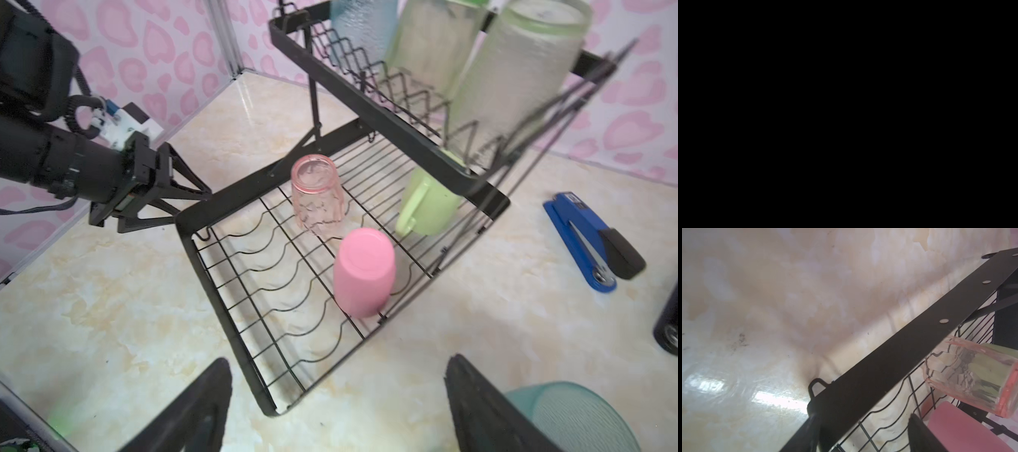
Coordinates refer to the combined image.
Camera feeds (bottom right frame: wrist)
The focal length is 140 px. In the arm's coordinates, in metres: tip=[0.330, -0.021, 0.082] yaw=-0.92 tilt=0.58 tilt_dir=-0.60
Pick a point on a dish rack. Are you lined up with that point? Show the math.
Dish rack: at (895, 356)
Going straight down, the gripper lands at: (825, 373)
Error right in the image ≈ 0.047 m
Error up in the image ≈ 0.030 m
Image right, in the arm's axes = (cos(yaw), sin(yaw)) = (cos(-0.92), sin(-0.92)) = (0.606, -0.796)
Image up, in the arm's axes = (-sin(yaw), cos(yaw)) = (0.796, 0.606)
Move = error right × image right + error up × image up = 0.047 × (0.606, -0.796) + 0.030 × (0.796, 0.606) = (0.052, -0.019) m
Goal = tip + move = (0.330, -0.021) + (0.052, -0.019) = (0.382, -0.040) m
Length of the move = √(0.052² + (-0.019)²) = 0.055 m
Lined up (within 0.02 m)? 0.055 ≥ 0.02, so no
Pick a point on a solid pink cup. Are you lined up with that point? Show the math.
Solid pink cup: at (969, 434)
Going straight down, the gripper lands at: (825, 373)
Error right in the image ≈ 0.198 m
Error up in the image ≈ -0.121 m
Image right, in the arm's axes = (cos(yaw), sin(yaw)) = (cos(-0.92), sin(-0.92)) = (0.606, -0.796)
Image up, in the arm's axes = (-sin(yaw), cos(yaw)) = (0.796, 0.606)
Move = error right × image right + error up × image up = 0.198 × (0.606, -0.796) + (-0.121) × (0.796, 0.606) = (0.024, -0.231) m
Goal = tip + move = (0.330, -0.021) + (0.024, -0.231) = (0.354, -0.252) m
Length of the move = √(0.024² + (-0.231)²) = 0.232 m
Lined up (within 0.02 m)? 0.232 ≥ 0.02, so no
